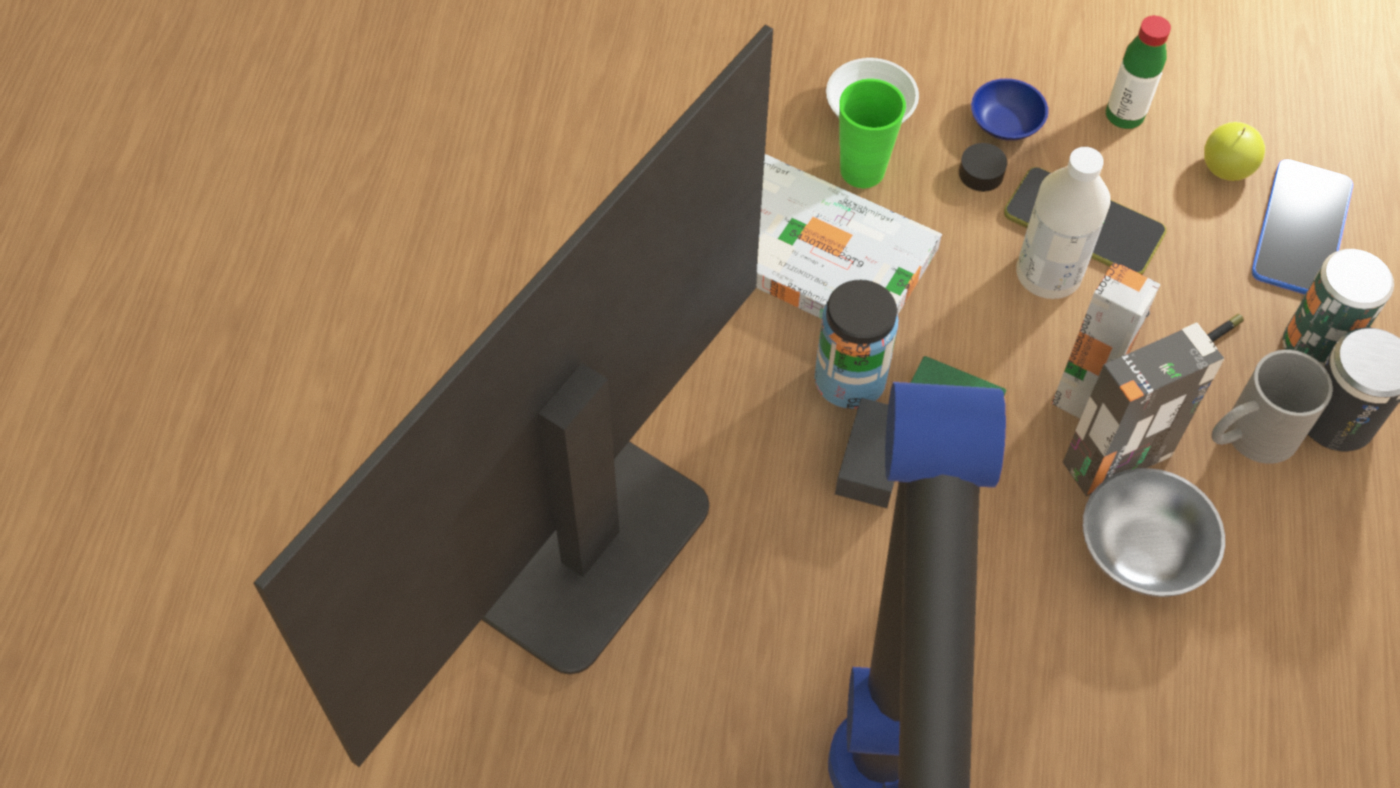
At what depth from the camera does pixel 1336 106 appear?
1771 mm

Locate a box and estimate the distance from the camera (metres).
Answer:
(1104,333), 1.448 metres

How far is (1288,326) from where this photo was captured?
1.599 m

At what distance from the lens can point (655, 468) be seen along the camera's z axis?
152.7 cm

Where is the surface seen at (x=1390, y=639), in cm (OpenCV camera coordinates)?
(61.4, 21.8, 145.7)

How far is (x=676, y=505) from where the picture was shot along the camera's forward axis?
1507 millimetres

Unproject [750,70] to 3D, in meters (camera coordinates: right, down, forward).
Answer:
(0.039, -0.248, 1.256)

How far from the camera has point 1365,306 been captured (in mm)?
1495

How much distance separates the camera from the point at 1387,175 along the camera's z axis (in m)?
1.723

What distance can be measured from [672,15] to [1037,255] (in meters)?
0.516

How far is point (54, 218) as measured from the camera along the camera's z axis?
168.0 cm

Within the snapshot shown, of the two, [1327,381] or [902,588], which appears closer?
[902,588]

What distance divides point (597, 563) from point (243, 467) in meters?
0.350

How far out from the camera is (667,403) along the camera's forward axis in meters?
1.574

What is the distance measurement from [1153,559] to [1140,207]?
40.5cm

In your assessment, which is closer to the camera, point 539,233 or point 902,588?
point 902,588

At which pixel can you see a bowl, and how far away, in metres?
(1009, 109), 1.759 metres

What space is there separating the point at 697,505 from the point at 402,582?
382mm
